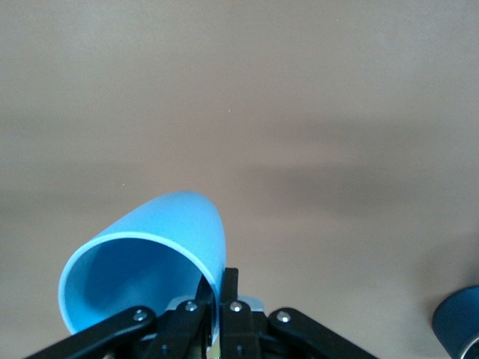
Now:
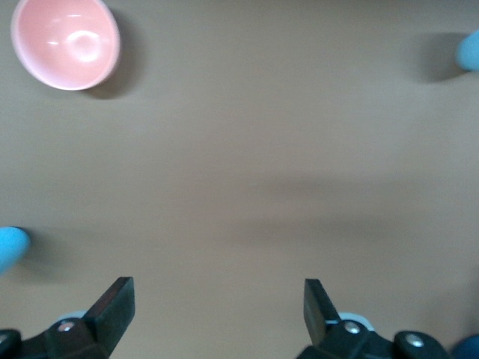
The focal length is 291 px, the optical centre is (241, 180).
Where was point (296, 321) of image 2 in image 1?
[279, 264]
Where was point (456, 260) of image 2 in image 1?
[467, 206]
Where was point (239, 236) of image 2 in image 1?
[214, 172]
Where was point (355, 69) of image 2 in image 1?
out of view
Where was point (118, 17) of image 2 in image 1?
out of view
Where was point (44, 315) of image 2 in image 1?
[13, 250]
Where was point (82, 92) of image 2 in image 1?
out of view
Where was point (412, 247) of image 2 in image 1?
[416, 190]
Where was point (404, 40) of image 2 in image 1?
out of view
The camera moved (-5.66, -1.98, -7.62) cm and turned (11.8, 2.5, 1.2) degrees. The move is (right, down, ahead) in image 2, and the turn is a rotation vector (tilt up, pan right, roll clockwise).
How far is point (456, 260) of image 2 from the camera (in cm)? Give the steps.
Match in image 1: (467, 206)
Lens distortion: small
With the camera's turn undone = (467, 206) rotated by (-11.8, -2.5, -1.2) degrees = (456, 262)
Disparity in y = 262 - 260 = 2 px, too small to triangulate
Depth ≈ 54.4 cm
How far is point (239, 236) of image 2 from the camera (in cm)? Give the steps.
Match in image 1: (214, 172)
Lens distortion: small
With the camera's turn undone = (214, 172) rotated by (-11.8, -2.5, -1.2) degrees = (201, 233)
Disparity in x = 201 - 239 = -38 px
Pixels from centre = 201 - 241 = -40 px
Depth = (focal length × move right - pixels from centre × move ahead) / disparity = (291 × (-5.66) - (-40) × (-7.62)) / (-38) = (-1647.06 - 304.8) / (-38) = -1951.86 / (-38) = 51.4 cm
